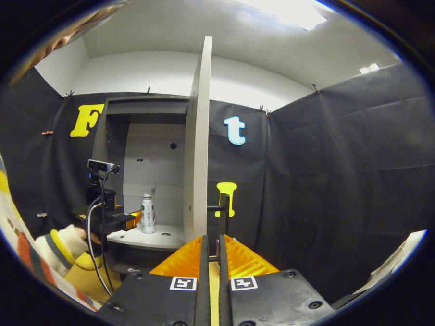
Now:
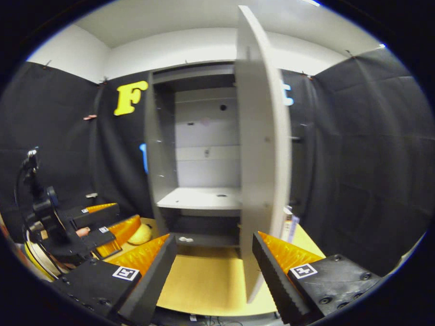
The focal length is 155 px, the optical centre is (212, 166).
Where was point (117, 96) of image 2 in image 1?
[76, 116]
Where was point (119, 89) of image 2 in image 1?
[80, 108]
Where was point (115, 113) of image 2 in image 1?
[70, 133]
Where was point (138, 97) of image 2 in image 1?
[94, 121]
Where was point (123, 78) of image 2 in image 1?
[87, 95]
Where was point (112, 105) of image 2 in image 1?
[70, 125]
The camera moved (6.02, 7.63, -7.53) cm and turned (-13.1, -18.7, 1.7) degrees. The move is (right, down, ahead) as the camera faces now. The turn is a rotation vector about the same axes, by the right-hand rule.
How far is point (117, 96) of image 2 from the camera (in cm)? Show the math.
In image 1: (76, 116)
Lens distortion: too large to triangulate
Estimated depth ≈ 104.3 cm
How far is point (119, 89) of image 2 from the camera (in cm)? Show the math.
In image 1: (80, 108)
Lens distortion: too large to triangulate
Estimated depth ≈ 104.4 cm
